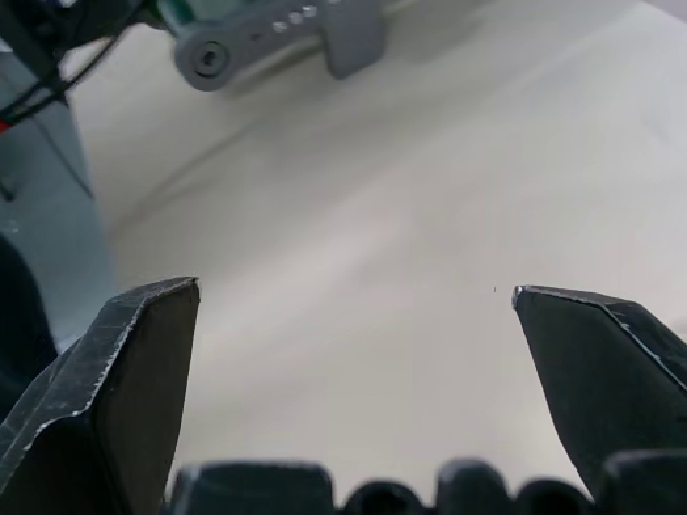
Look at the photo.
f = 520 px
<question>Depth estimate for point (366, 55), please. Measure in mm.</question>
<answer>326</answer>
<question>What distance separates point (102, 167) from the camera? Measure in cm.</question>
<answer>33.0</answer>
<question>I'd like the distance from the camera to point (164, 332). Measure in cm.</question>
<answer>7.9</answer>
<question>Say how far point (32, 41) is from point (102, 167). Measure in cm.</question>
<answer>8.5</answer>
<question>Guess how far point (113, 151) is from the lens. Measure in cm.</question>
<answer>33.7</answer>
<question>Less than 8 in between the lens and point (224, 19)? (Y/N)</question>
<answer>N</answer>
